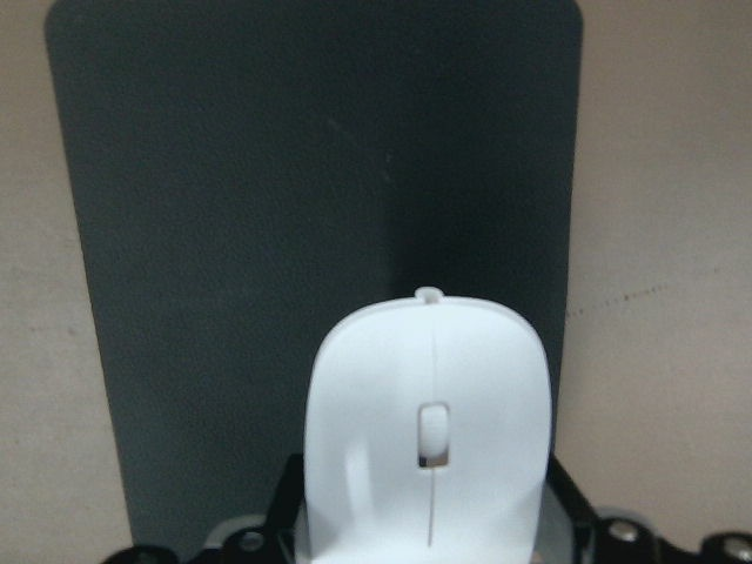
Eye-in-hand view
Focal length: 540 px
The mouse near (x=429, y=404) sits 5.2 cm from the gripper's fingertips.
